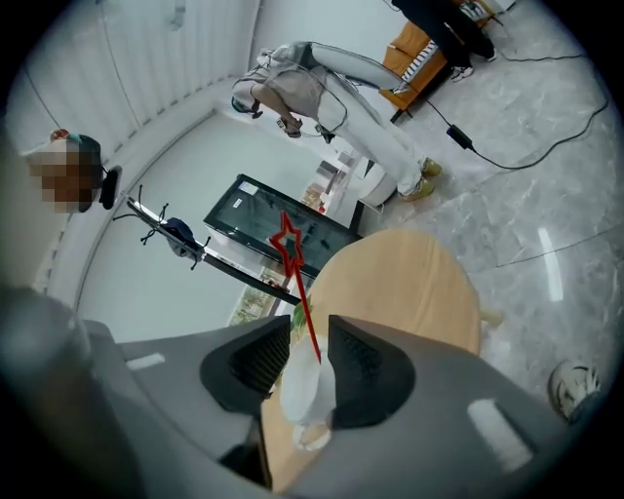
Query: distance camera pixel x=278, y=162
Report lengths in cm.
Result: Roughly 152.4 centimeters.
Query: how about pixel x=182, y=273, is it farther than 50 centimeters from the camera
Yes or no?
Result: Yes.
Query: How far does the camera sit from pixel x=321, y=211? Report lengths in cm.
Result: Roughly 138.2 centimeters.
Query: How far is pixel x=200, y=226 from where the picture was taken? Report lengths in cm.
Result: Roughly 110.8 centimeters.
